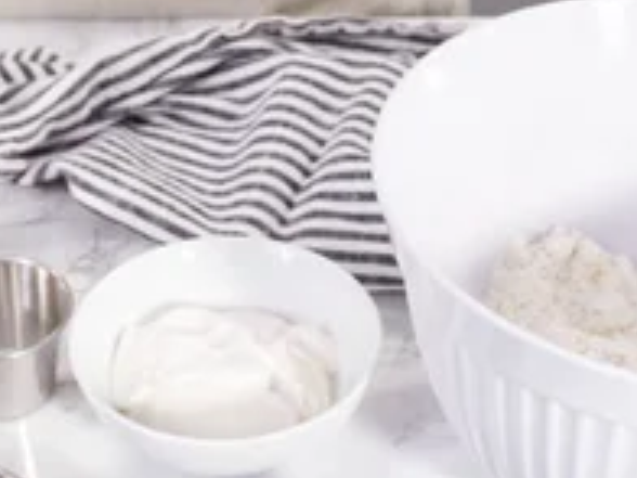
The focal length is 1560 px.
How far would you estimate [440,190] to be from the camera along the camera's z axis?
0.77 m

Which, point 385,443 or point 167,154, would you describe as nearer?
point 385,443

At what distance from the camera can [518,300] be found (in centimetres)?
75

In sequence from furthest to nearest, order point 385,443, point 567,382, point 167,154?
point 167,154, point 385,443, point 567,382

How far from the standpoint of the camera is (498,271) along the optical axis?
2.53 feet

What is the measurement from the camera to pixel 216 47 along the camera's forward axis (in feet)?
3.25

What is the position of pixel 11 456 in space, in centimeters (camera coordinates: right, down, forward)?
(-16, 11, 78)

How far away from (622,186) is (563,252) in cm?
7

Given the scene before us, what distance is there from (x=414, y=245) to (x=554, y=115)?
0.57 feet

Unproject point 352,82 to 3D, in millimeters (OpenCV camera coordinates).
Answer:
(21, -95, 969)

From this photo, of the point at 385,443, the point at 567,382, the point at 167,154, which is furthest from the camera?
the point at 167,154

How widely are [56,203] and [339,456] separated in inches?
10.6

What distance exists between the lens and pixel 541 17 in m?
0.80

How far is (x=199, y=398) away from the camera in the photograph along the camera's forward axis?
0.76 m

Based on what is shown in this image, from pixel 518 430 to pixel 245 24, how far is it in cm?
44

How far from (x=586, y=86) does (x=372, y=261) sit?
5.8 inches

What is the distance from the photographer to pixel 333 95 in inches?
37.8

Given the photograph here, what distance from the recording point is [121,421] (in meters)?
0.73

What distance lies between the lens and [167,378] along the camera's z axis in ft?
2.52

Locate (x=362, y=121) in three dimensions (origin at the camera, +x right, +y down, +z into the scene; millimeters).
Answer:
(25, -68, 926)

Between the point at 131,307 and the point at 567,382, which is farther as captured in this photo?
the point at 131,307

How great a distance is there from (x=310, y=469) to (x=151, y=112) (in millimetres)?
301
